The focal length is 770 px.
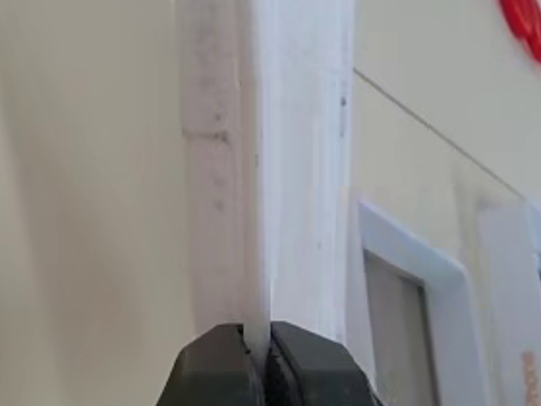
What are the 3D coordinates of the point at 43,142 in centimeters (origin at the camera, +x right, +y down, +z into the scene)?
(-5.4, -1.5, 18.0)

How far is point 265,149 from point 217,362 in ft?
0.101

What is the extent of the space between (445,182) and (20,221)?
25.7 centimetres

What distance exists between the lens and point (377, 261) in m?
0.296

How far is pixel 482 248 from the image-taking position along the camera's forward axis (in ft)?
1.296

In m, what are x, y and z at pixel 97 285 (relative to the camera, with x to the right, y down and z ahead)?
(-0.041, 0.020, 0.179)

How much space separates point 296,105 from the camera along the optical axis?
106mm

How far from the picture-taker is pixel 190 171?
0.354 ft

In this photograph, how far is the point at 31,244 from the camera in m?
0.167

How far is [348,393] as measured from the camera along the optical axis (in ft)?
0.245

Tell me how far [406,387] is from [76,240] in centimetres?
15.7

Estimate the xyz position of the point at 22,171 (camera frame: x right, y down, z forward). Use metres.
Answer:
(-0.057, -0.007, 0.172)

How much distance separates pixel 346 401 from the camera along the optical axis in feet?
0.241

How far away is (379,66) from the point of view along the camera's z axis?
362 mm

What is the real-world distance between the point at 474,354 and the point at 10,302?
211mm

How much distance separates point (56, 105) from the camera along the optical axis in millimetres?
188
